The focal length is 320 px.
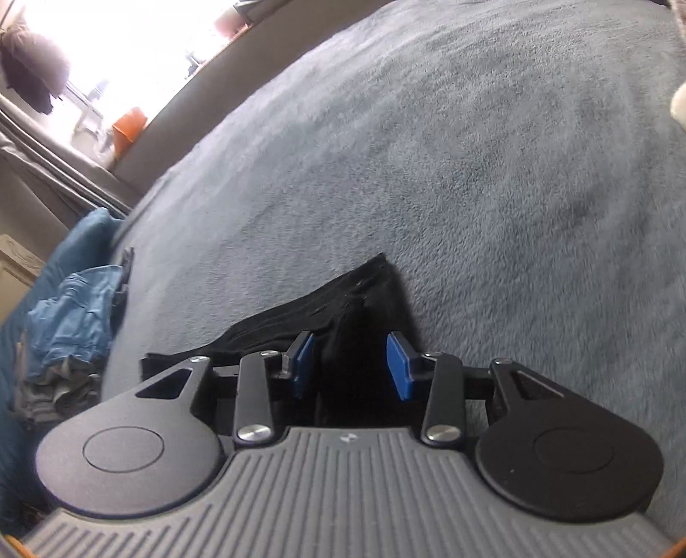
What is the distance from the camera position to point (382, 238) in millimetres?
225

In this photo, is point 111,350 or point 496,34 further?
point 111,350

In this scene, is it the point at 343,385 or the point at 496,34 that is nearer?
the point at 343,385

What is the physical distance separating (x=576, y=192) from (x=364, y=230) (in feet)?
0.50

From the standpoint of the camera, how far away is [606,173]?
14.8 cm

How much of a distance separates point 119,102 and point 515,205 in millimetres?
2306

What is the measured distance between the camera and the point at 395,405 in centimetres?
13.3

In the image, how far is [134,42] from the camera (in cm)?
127.3

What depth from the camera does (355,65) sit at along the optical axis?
441mm

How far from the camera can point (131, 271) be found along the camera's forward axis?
570 mm

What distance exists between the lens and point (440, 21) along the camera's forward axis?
0.38 meters

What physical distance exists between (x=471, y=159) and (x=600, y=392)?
0.580 feet

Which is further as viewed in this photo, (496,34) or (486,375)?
(496,34)

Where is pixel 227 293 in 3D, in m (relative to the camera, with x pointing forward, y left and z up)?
(0.300, 0.120, -0.033)

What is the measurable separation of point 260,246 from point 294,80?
44.6 centimetres

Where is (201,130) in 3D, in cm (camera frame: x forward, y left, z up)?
(132.9, 71.1, 62.3)

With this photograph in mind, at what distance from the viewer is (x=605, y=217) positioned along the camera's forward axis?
0.14 m
